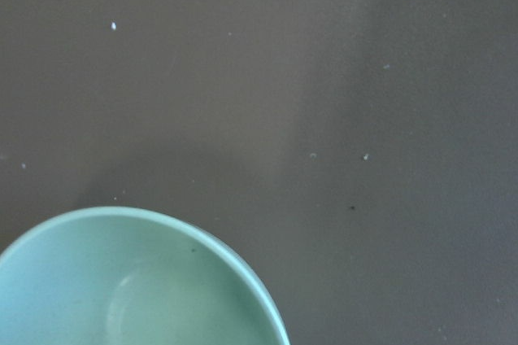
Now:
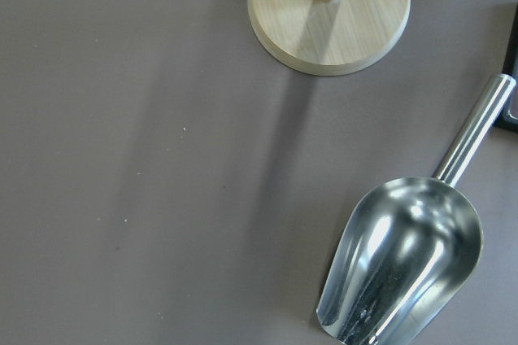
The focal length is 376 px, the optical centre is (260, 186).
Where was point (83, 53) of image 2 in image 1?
out of view
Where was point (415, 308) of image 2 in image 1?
out of view
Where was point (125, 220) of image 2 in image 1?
[365, 156]
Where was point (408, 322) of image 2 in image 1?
out of view
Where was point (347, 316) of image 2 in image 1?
out of view
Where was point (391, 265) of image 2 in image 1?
out of view
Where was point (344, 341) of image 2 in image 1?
out of view
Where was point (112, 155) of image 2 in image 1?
[334, 32]
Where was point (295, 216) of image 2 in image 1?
out of view
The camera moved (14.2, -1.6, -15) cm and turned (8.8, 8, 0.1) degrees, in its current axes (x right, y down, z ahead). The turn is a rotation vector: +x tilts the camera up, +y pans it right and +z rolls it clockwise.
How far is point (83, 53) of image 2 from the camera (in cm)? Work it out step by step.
In image 1: out of view, so can't triangulate
Depth ≈ 35.4 cm
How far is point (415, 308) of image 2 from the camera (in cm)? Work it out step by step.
In image 1: out of view, so can't triangulate
Depth ≈ 28.5 cm
